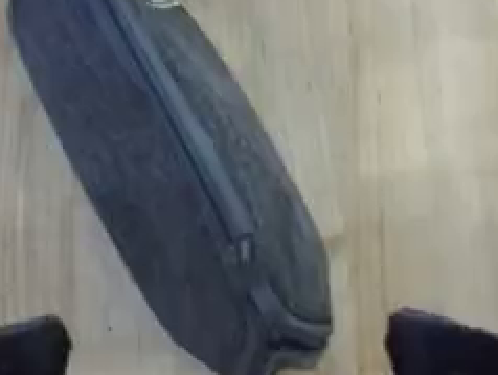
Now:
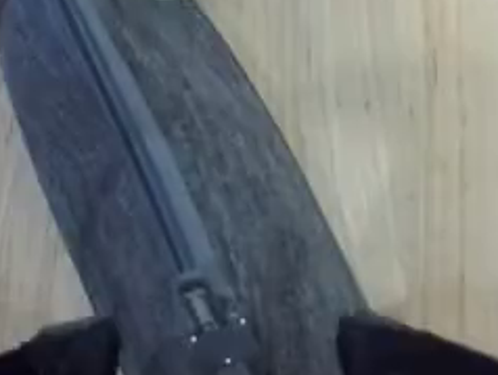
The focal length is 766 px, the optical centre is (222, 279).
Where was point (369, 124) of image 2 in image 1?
[311, 101]
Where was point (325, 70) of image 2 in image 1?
[276, 58]
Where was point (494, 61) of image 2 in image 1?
[399, 54]
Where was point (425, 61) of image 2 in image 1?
[350, 52]
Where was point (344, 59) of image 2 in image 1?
[289, 49]
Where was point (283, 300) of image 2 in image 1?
[284, 239]
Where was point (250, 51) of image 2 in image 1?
[216, 41]
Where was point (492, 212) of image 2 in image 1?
[401, 167]
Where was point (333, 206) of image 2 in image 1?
[288, 164]
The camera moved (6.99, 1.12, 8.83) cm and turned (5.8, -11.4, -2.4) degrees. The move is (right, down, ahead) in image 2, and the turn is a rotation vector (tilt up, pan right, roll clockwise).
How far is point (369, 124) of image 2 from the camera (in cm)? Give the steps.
In image 1: (311, 101)
Lens distortion: small
Without the rotation = (311, 101) rotated by (-5.8, 11.4, 2.4) degrees = (474, 182)
Parallax in x = 474 - 369 = 105 px
Pixels from centre = 474 - 222 = 252 px
Depth = (focal length * move right - pixels from centre * move ahead) / parallax = (766 * 6.99 - 252 * 8.83) / 105 = (5354.34 - 2225.16) / 105 = 3129.18 / 105 = 29.8 cm
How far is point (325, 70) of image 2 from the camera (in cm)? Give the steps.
In image 1: (276, 58)
Lens distortion: small
Without the rotation = (276, 58) rotated by (-5.8, 11.4, 2.4) degrees = (438, 140)
Parallax in x = 438 - 325 = 113 px
Pixels from centre = 438 - 222 = 216 px
Depth = (focal length * move right - pixels from centre * move ahead) / parallax = (766 * 6.99 - 216 * 8.83) / 113 = (5354.34 - 1907.28) / 113 = 3447.06 / 113 = 30.5 cm
